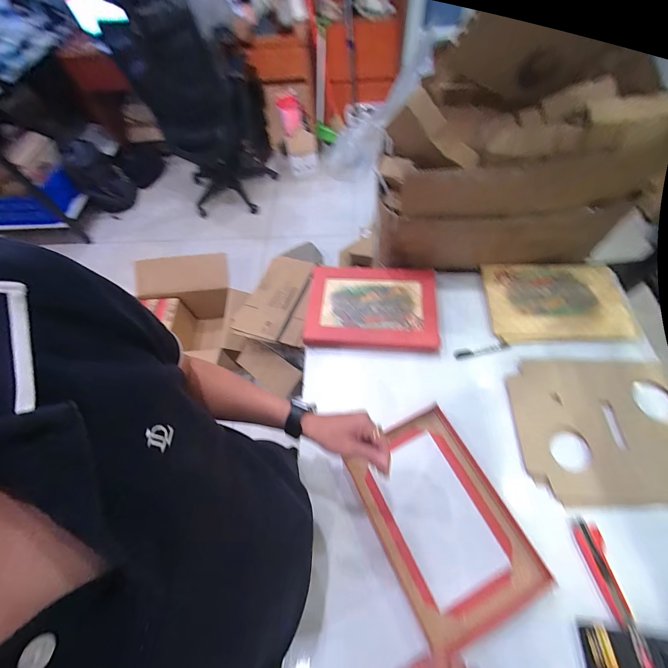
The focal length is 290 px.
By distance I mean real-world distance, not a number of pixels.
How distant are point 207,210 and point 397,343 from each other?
1882 millimetres

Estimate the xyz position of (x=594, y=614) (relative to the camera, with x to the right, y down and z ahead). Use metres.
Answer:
(0.406, 0.438, 0.462)

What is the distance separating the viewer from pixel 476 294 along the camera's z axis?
736 millimetres

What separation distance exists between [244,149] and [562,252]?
194.2cm

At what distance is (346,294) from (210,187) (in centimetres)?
179.3

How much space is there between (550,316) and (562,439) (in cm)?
28.1

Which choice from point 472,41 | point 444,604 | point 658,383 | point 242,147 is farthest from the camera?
point 242,147

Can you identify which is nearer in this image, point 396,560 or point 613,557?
point 396,560

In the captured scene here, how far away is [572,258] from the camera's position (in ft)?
2.494

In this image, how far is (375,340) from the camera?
70.0 centimetres

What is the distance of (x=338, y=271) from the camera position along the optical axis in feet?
2.601

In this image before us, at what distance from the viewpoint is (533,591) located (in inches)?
18.68

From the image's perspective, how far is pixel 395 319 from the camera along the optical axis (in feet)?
2.333

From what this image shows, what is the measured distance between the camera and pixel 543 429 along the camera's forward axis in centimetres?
60.0

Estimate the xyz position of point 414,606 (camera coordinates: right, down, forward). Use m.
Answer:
(0.131, 0.447, 0.486)

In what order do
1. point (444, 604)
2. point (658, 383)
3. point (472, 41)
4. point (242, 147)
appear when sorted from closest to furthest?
point (444, 604) < point (472, 41) < point (658, 383) < point (242, 147)

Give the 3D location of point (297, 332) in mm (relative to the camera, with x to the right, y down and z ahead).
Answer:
(-147, -7, 1190)

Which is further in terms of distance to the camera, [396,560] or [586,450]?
[586,450]

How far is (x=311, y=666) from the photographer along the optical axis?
17.99 inches

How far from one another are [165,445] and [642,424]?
2.736ft

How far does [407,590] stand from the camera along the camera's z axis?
0.496 metres

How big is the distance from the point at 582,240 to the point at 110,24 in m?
1.985

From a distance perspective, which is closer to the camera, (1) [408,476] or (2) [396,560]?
(2) [396,560]
